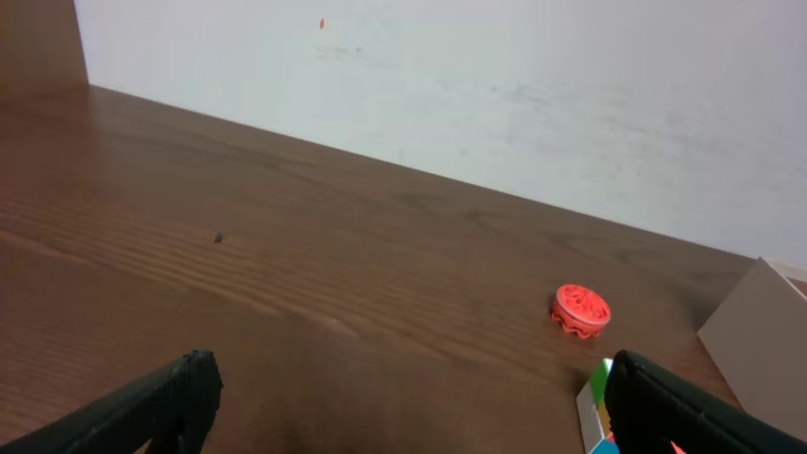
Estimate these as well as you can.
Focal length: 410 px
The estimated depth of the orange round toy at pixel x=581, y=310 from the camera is 0.375 metres.
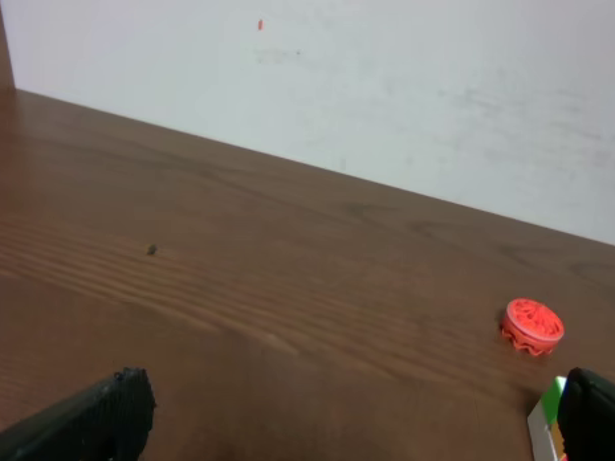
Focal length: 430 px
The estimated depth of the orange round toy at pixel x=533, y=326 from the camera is 0.376 metres.
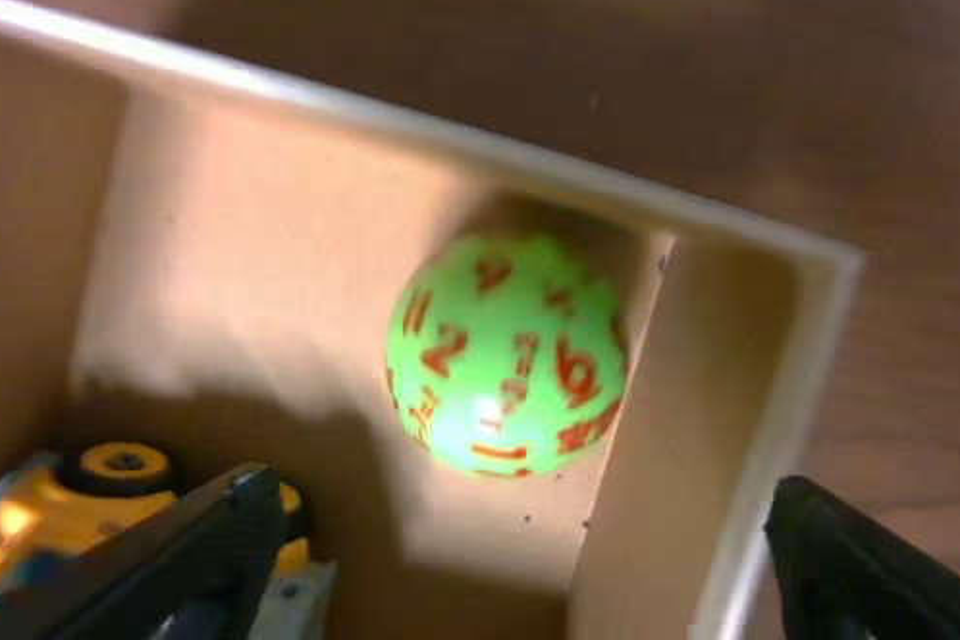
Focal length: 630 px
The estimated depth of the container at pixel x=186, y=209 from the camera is 0.202 metres.
